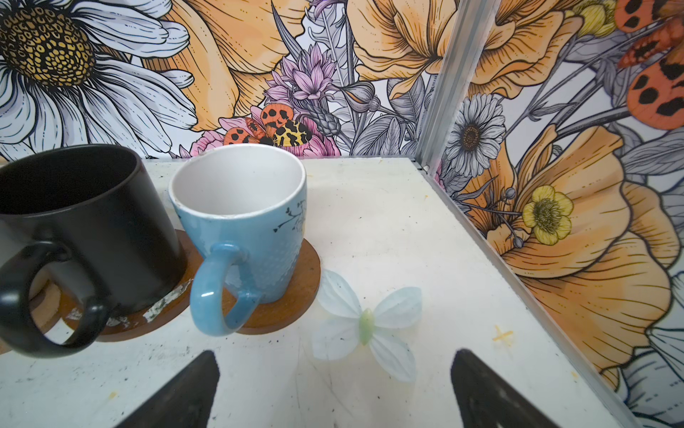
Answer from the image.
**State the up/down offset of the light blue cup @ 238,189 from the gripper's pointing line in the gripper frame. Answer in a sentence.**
That's 2.5 centimetres up, gripper frame.

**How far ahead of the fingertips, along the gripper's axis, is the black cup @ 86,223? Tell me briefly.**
About 6.5 centimetres along the axis.

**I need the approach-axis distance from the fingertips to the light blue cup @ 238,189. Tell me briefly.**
About 12.3 centimetres along the axis.

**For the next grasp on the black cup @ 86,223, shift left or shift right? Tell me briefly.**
The black cup @ 86,223? left.

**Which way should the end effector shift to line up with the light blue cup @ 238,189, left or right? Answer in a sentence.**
Pretty sure it's left.

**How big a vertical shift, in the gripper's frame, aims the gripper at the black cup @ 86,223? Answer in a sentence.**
It's 2.7 centimetres up.

